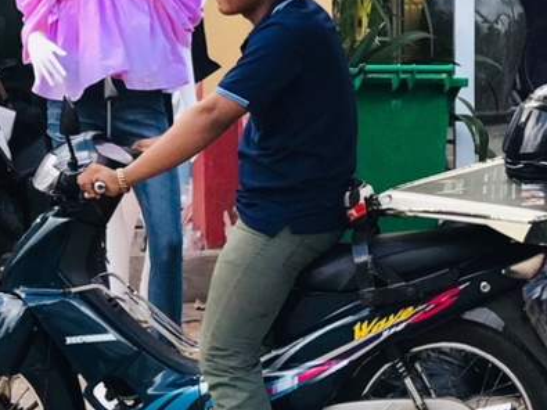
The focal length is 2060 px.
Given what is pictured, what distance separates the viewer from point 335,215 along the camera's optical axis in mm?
5701

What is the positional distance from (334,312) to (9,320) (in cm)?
91

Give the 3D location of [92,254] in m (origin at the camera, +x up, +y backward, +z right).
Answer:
(-0.14, -6.06, -0.52)

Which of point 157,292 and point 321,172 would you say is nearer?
point 321,172

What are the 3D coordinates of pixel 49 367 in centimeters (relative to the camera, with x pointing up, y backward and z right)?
(-46, -588, -63)

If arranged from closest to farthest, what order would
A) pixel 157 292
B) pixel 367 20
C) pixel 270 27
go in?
pixel 270 27
pixel 157 292
pixel 367 20

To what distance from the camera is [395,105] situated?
28.4 feet

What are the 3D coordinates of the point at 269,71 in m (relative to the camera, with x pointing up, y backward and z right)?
(0.36, -5.55, -0.01)

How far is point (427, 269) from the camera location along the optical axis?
571cm

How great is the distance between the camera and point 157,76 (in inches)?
301

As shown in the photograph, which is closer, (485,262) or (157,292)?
(485,262)

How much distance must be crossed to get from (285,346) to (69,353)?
60cm

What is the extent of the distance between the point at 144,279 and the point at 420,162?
53.3 inches

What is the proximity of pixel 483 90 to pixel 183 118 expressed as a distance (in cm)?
868

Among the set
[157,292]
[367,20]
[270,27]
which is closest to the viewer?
[270,27]

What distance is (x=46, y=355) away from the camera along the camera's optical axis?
5882 mm

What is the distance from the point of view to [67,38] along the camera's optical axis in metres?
7.67

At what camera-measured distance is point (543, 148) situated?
5987 millimetres

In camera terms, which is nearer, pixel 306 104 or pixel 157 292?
pixel 306 104

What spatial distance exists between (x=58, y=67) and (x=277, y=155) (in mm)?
2079

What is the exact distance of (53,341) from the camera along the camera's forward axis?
19.3 ft

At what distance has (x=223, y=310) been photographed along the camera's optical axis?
5.68m

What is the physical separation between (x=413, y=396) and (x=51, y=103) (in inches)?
136
